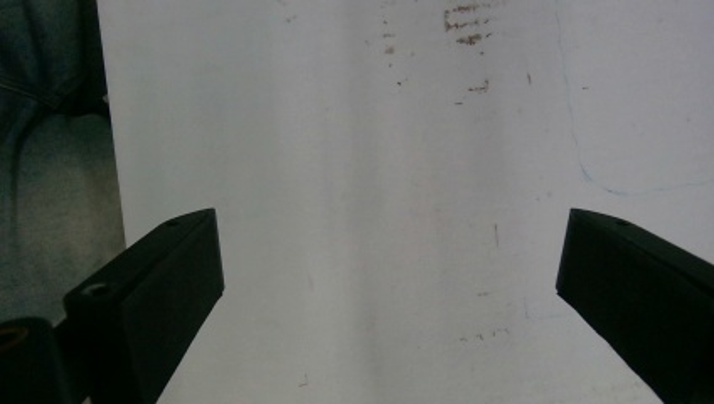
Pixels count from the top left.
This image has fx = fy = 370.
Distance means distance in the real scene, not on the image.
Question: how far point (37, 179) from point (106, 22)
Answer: Looks like 0.178 metres.

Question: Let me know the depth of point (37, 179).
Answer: Point (37, 179) sits about 0.322 metres away.

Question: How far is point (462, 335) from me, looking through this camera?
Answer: The camera is 0.239 metres from point (462, 335).

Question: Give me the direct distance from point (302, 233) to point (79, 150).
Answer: Roughly 0.256 metres in a straight line.

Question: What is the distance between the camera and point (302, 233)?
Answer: Around 0.237 metres.

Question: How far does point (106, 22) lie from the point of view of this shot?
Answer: The depth is 0.235 metres.

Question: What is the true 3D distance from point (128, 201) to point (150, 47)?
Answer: Looks like 0.101 metres.

